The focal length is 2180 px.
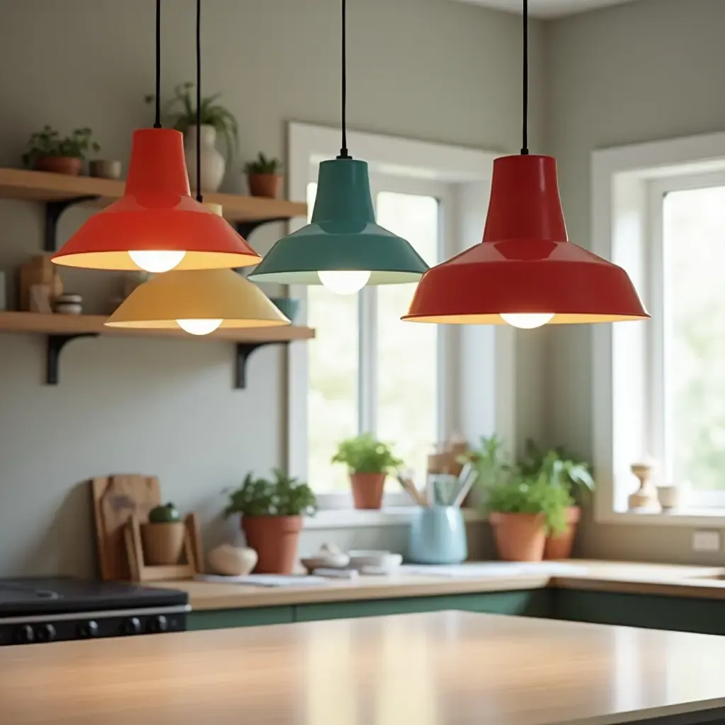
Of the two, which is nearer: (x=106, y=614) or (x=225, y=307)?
(x=225, y=307)

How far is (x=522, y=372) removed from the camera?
8.95 m

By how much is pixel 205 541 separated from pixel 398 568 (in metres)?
0.70

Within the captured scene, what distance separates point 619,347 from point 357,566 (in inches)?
67.7

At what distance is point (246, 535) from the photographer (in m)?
7.43

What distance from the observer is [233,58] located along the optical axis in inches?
302

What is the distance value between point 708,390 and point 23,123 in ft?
9.86

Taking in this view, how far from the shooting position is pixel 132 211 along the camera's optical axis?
3813 millimetres

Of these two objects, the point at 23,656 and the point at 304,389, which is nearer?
the point at 23,656

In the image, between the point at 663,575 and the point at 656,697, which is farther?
the point at 663,575

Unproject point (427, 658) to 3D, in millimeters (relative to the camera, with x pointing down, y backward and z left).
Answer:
(570, -4211, -125)

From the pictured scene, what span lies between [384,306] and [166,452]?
1652 mm

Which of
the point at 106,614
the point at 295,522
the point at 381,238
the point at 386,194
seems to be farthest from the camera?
the point at 386,194

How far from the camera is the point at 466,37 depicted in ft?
28.8

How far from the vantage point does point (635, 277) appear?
8.66 metres

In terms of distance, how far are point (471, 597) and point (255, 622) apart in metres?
1.03

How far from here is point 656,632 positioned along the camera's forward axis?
485 cm

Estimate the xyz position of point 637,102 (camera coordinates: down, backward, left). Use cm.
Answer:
(-102, -854, -108)

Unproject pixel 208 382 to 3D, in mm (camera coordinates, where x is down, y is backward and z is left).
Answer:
(70, -7523, 531)

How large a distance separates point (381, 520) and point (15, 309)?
196 centimetres

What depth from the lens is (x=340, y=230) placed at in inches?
170

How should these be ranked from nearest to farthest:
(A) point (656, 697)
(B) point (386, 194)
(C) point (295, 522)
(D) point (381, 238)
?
(A) point (656, 697)
(D) point (381, 238)
(C) point (295, 522)
(B) point (386, 194)

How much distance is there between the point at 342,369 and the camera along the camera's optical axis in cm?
850
